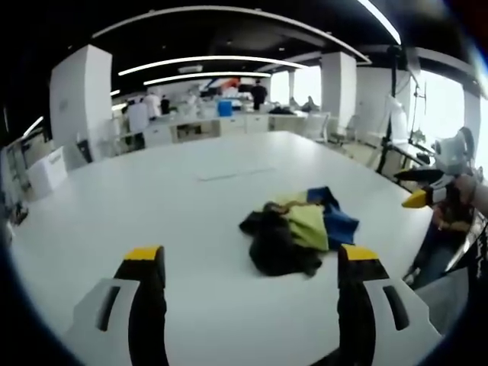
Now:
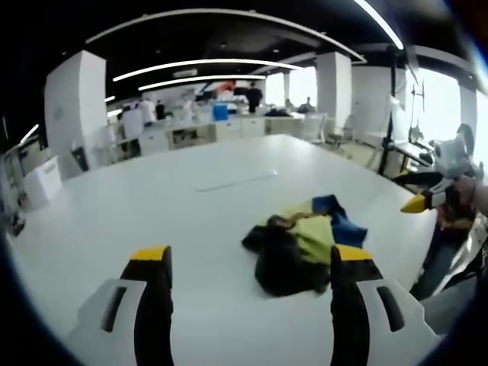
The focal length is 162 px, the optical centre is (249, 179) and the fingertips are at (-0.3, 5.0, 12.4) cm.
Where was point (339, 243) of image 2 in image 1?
[331, 232]
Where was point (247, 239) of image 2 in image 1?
[244, 223]
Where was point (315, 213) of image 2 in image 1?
[309, 203]
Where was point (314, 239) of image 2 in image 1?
[306, 224]
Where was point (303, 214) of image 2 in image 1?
[298, 203]
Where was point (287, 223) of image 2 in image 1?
[282, 209]
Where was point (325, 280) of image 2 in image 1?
[314, 264]
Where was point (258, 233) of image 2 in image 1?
[255, 218]
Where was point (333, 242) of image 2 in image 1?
[324, 229]
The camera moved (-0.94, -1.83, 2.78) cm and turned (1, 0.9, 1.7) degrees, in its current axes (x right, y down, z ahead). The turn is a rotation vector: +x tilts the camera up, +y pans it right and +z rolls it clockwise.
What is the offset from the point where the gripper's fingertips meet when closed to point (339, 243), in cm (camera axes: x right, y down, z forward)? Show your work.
In image 1: (331, 232)
Lens distortion: too large to triangulate
Depth by eye ≈ 26.9 cm
Right of the camera ≈ 17.9 cm
Down from the camera ≈ 12.8 cm
From the fingertips = (right, down, depth) - fingertips = (17.9, 12.8, 26.9) - (-0.3, 5.0, 12.4) = (18.2, 7.8, 14.5) cm
If I closed now, would that point be between the fingertips? no
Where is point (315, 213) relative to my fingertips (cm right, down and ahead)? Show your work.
In image 1: (309, 203)
Lens distortion: small
Without the rotation = (309, 203) rotated by (-1, -0.9, -1.7) degrees = (307, 204)
Parallax in y = 204 - 213 = -9 px, too small to triangulate
Depth by eye ≈ 34.1 cm
Right of the camera ≈ 14.8 cm
Down from the camera ≈ 7.8 cm
From the fingertips = (right, down, depth) - fingertips = (14.8, 7.8, 34.1) - (-0.3, 5.0, 12.4) = (15.1, 2.8, 21.7) cm
If I closed now, would that point be between the fingertips? no
